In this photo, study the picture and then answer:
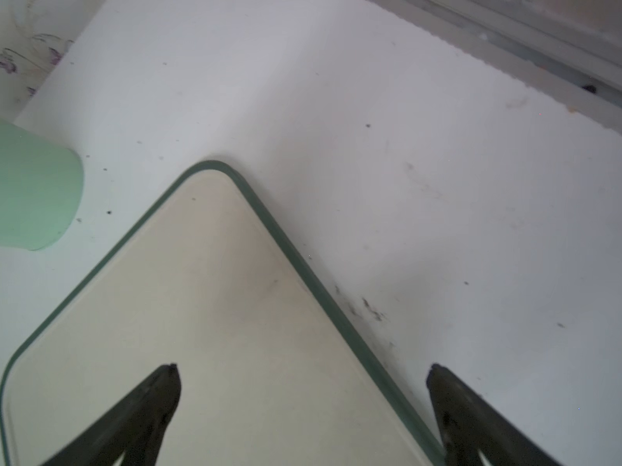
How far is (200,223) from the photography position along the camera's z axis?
0.651 ft

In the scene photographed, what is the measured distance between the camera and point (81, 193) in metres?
0.24

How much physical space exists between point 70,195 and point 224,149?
0.542 ft

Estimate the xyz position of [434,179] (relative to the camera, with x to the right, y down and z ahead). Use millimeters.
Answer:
(73, -30, 161)

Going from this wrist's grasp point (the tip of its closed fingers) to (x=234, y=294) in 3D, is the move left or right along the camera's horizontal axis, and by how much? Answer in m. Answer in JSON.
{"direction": "left", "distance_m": 0.048}

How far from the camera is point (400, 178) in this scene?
16.6cm

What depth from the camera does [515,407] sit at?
0.13 m

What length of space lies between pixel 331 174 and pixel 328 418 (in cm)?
13.8

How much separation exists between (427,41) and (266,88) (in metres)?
0.12

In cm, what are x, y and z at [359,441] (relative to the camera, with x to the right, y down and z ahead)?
(2.6, 10.5, 14.3)

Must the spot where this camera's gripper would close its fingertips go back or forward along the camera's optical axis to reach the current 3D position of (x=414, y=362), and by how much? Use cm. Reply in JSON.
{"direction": "forward", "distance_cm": 4.9}

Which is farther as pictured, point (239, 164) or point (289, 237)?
point (239, 164)

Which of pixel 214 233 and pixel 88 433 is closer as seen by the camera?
pixel 88 433

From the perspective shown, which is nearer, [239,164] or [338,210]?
[338,210]

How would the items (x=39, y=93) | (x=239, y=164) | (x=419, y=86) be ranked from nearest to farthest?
1. (x=419, y=86)
2. (x=239, y=164)
3. (x=39, y=93)

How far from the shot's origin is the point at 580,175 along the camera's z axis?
143 millimetres

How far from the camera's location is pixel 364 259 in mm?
162

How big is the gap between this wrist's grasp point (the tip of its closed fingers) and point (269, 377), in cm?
7.7

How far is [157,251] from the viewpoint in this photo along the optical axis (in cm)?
20.4

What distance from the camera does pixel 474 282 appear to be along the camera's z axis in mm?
145

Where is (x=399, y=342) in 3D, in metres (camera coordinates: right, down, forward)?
(0.048, 0.056, 0.148)

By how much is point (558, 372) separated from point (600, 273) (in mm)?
48

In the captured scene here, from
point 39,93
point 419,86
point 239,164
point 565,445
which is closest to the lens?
point 565,445

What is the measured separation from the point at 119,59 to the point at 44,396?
1.045 feet

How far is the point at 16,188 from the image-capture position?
20.2cm

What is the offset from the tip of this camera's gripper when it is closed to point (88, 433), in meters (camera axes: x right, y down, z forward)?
(-0.051, -0.003, -0.032)

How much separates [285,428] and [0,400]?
0.903ft
